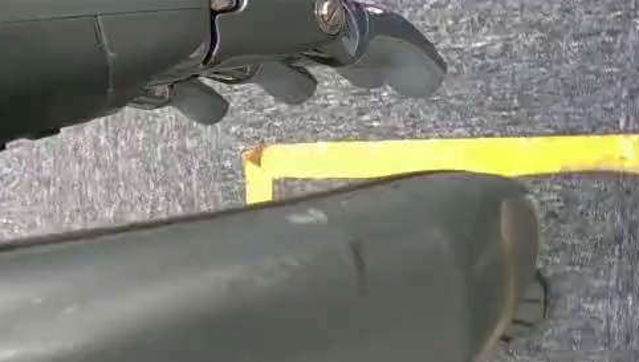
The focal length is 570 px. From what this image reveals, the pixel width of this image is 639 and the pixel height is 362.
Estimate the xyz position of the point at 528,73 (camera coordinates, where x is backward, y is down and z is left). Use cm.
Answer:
(-60.1, -10.8, -21.2)

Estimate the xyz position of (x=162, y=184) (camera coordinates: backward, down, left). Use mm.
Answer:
(-843, 7, 236)

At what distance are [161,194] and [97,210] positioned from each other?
14.8cm

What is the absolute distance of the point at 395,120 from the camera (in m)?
0.668

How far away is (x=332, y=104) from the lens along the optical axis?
706mm

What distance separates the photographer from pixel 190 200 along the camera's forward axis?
81.8 cm

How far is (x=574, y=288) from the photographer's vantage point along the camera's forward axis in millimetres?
578

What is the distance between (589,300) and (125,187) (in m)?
0.661

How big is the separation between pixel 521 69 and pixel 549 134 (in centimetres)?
7.3

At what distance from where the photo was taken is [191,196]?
816 millimetres

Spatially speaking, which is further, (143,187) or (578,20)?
(143,187)

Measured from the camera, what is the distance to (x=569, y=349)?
0.580 metres

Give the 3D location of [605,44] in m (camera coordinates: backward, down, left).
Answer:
(-0.569, -0.129, -0.272)

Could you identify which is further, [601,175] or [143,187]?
[143,187]

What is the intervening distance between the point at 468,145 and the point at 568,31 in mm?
144

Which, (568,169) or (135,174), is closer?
(568,169)

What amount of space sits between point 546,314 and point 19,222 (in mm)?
900

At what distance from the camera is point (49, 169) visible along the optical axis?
964 mm

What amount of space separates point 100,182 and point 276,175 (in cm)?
34.2

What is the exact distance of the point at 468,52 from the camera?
63.0 cm

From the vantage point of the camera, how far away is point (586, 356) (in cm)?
57.2
